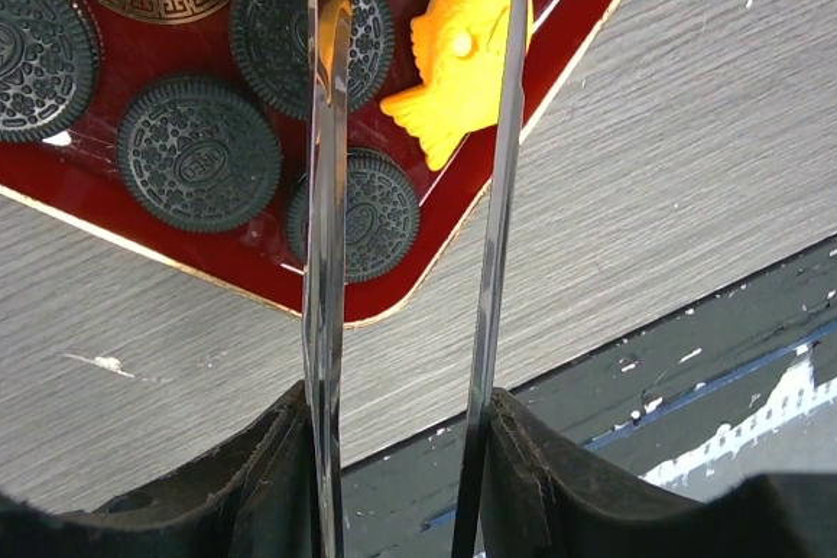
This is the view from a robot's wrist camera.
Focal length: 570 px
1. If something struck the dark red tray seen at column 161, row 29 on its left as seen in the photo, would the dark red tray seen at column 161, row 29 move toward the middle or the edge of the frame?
the middle
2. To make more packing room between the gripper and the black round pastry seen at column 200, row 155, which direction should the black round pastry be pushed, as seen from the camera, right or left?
left
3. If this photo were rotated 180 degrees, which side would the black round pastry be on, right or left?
right
